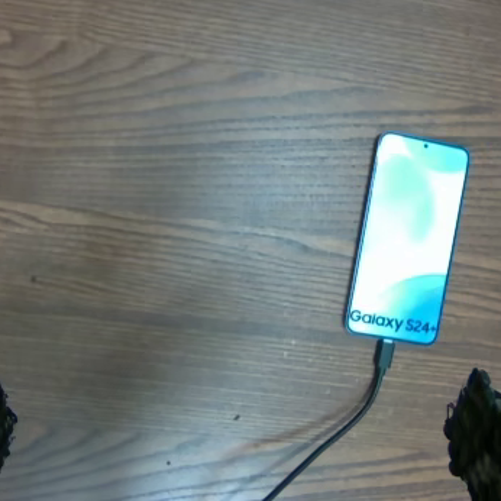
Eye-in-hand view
What's the phone's width? Measure in cm. Number only.
Answer:
7.5
Find the depth of the phone. Measure in cm. Number only.
Answer:
36.4
Tell me the actual length of the phone. Measure in cm. Number only.
Answer:
15.6
